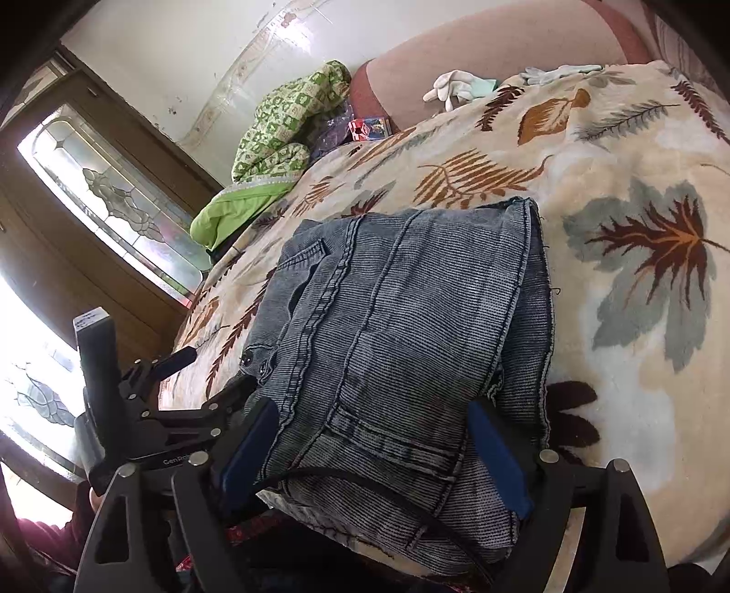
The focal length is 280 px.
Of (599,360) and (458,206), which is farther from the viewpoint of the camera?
(458,206)

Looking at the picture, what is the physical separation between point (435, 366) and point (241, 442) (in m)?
0.08

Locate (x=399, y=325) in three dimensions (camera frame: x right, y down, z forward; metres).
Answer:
(0.014, 0.002, 0.132)

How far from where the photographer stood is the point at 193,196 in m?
1.04

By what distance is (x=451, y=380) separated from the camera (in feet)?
0.36

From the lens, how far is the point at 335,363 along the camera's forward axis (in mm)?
139

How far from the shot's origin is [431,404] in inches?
4.32

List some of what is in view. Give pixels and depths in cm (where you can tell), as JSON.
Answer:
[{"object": "black cable", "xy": [365, 483]}, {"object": "jeans", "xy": [402, 319], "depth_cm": 13.3}]

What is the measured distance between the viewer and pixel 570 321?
114 millimetres

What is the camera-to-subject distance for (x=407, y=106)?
0.51 metres

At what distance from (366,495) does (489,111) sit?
50.1cm

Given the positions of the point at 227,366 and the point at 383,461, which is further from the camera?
the point at 227,366

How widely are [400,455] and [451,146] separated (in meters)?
0.38

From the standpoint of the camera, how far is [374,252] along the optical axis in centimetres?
16.1

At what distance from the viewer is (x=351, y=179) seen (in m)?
0.48

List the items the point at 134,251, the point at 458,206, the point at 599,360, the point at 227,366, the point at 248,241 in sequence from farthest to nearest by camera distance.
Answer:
the point at 134,251 > the point at 248,241 > the point at 227,366 > the point at 458,206 > the point at 599,360

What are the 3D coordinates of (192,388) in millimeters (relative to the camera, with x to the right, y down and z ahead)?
(-290, 109, 382)

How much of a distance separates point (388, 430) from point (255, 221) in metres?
0.71
